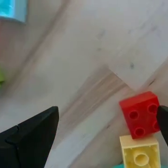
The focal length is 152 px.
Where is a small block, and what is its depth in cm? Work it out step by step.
Position in the image: (140, 115)
Edge pixels: (136, 95), (150, 133)
Span in pixels = √((150 − 136)² + (133 − 95)²) = 40 px
Physical span ≈ 3.6 cm
Depth = focal length × physical span / span in pixels = 152 × 3.6 / 40 = 13.7 cm
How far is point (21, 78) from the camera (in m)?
0.145
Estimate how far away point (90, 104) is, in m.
0.148
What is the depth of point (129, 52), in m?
0.137
